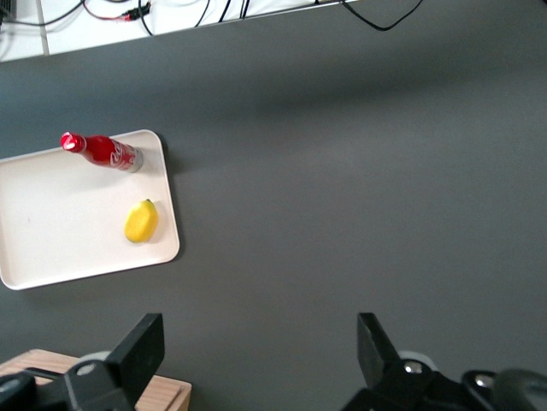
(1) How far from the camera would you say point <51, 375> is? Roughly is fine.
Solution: Roughly 21 in
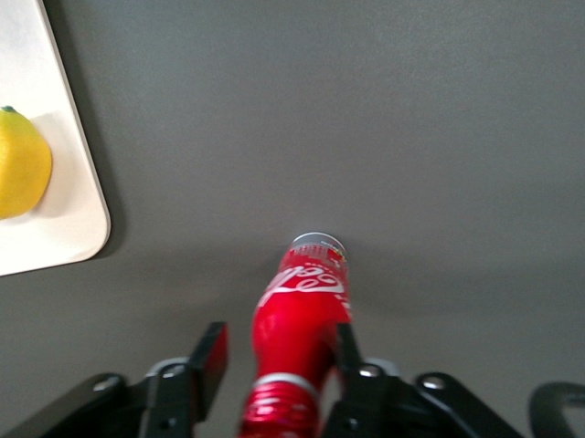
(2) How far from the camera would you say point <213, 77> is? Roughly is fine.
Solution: Roughly 10 in
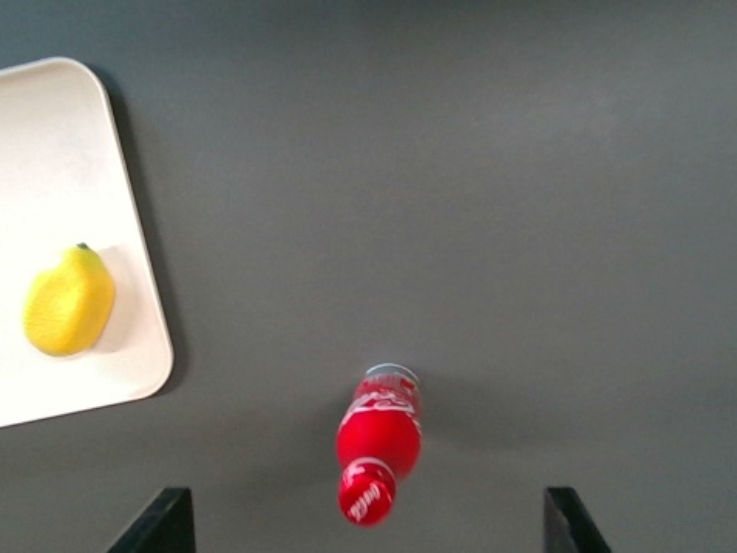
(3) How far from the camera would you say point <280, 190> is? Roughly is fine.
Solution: Roughly 18 in
